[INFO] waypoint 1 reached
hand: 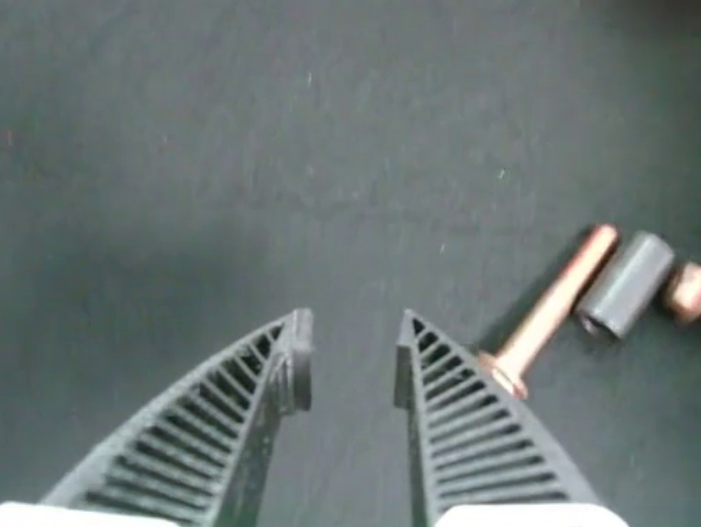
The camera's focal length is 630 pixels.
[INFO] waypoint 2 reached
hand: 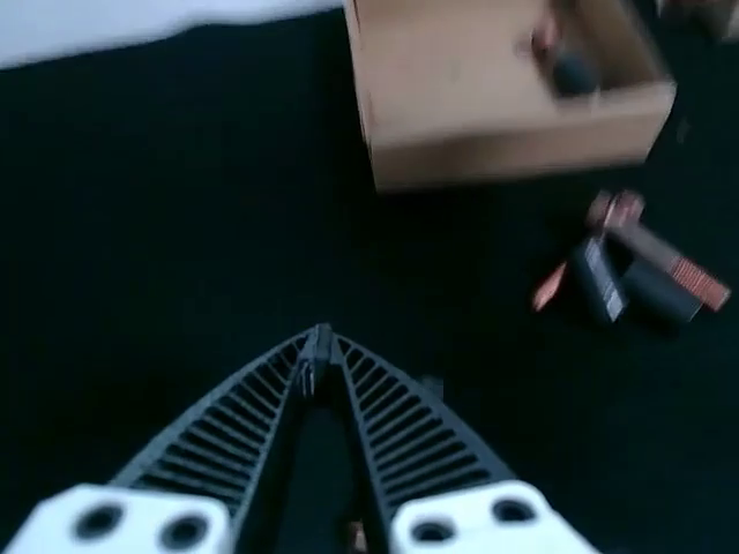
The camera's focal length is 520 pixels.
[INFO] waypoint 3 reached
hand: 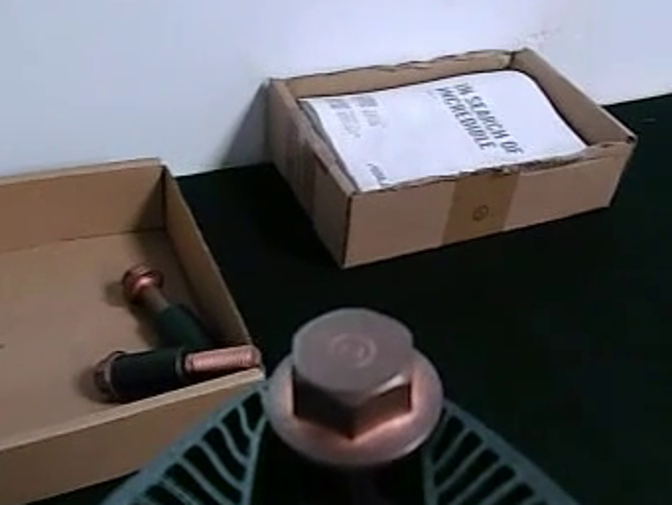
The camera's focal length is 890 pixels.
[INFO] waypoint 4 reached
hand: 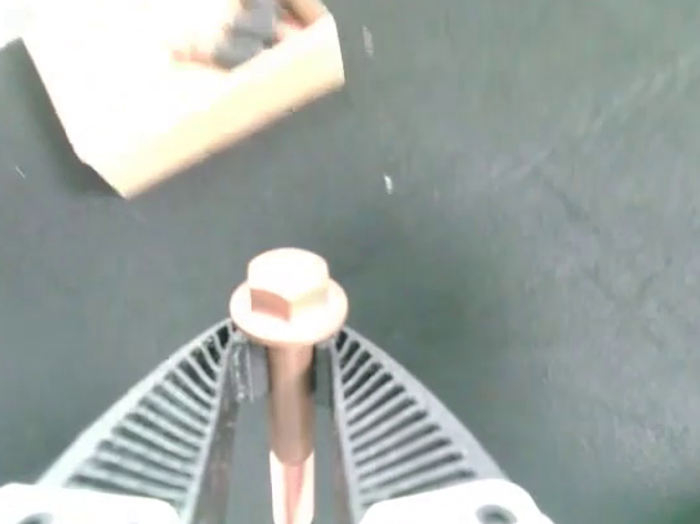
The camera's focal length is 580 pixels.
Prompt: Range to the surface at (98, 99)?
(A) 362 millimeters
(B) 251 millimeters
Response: A

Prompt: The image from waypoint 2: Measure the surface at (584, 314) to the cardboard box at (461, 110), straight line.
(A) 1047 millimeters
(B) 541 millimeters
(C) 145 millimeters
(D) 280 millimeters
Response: C

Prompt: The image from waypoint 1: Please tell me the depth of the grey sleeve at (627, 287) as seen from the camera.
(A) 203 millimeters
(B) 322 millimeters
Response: A

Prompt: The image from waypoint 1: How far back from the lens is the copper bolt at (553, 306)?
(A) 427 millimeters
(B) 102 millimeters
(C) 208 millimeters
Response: C

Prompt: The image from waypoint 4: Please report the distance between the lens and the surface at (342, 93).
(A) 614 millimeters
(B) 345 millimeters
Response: B

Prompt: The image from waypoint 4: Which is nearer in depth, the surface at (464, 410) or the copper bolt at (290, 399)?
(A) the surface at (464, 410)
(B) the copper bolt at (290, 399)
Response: B

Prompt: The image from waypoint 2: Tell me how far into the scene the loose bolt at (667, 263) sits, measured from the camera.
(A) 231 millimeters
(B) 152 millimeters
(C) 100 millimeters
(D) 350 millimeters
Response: A

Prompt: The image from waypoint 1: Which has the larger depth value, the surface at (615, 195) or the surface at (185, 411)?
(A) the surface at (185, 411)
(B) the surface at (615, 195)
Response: B

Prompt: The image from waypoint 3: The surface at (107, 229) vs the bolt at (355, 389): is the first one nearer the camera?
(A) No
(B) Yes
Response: A

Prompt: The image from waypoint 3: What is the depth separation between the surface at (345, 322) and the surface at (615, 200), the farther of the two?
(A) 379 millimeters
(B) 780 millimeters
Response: A

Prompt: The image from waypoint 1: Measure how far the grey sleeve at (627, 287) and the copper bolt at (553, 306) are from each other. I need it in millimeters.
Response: 24 millimeters.

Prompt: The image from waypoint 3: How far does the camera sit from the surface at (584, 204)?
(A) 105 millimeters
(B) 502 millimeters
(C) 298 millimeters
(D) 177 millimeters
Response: B

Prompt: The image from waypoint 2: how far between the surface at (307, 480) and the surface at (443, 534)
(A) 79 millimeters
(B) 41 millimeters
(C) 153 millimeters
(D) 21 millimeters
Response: C

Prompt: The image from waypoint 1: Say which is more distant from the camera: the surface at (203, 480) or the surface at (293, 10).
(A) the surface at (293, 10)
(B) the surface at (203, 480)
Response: A

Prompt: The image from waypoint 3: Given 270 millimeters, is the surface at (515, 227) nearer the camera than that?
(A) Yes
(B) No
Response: B

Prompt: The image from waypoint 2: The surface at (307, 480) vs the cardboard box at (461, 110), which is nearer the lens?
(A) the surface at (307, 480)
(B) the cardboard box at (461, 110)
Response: A

